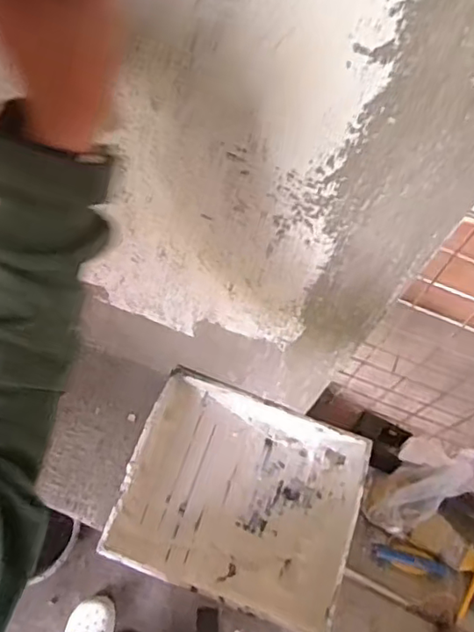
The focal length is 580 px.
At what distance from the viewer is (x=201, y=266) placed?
622 mm

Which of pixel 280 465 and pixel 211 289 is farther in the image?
pixel 280 465

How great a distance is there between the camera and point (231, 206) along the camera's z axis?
0.520 m

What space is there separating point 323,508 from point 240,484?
0.134 meters

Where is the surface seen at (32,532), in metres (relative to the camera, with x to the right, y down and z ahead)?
(-0.140, 0.147, 0.387)

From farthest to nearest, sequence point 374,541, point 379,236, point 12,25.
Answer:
1. point 374,541
2. point 379,236
3. point 12,25

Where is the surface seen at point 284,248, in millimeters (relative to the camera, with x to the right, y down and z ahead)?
(43, -62, 537)

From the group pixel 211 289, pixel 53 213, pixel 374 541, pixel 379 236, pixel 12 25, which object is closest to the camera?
pixel 12 25

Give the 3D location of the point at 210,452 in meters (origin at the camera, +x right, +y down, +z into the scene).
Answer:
(-0.043, 0.212, 0.902)

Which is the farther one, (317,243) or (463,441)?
(463,441)

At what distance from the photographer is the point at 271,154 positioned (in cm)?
44.3

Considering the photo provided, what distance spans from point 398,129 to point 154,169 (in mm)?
227

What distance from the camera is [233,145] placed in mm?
450

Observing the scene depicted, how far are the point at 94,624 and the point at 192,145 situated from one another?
127.4cm

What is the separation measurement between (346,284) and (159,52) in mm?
269

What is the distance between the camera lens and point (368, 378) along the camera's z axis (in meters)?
1.027

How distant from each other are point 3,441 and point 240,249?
0.298m

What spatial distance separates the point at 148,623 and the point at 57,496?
2.381 ft

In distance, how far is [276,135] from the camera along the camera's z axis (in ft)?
1.396

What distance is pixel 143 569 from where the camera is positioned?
2.578 feet

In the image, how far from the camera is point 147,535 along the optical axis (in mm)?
825

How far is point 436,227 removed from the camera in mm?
443

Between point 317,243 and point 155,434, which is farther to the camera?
point 155,434
